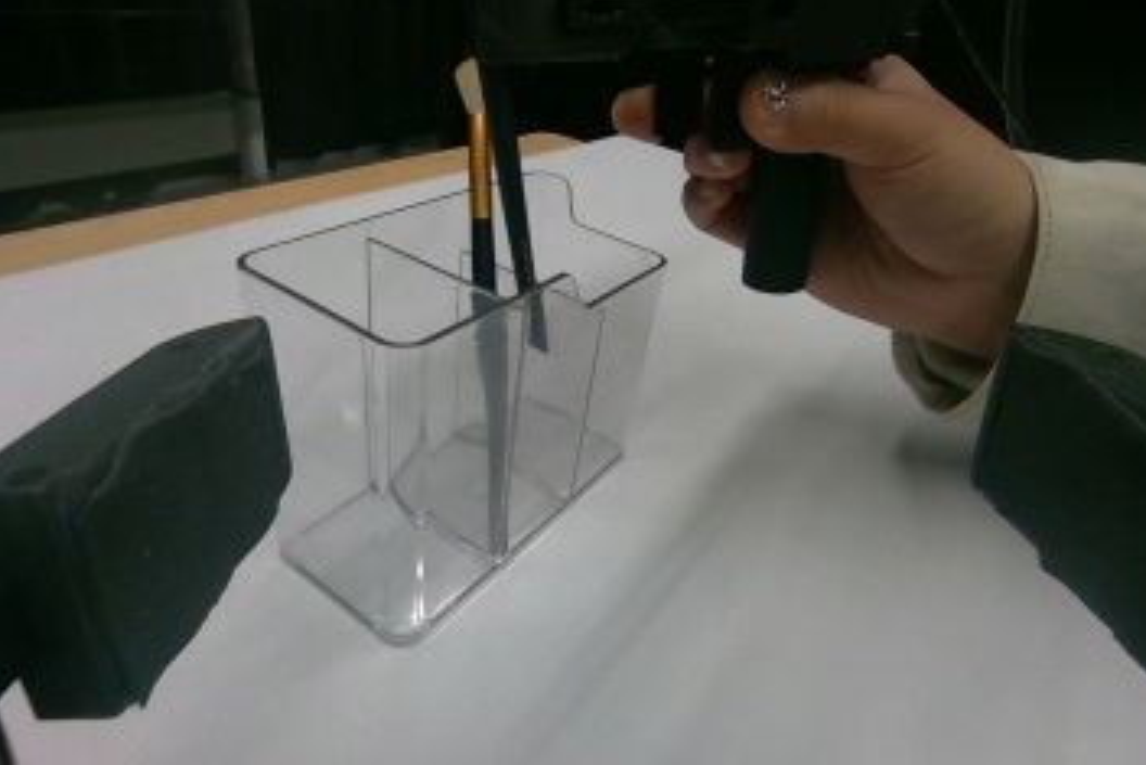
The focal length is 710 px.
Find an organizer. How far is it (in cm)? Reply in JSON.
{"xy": [460, 385], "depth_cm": 16.7}
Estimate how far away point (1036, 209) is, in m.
0.22
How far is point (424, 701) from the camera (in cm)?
18.9
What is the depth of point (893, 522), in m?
0.28
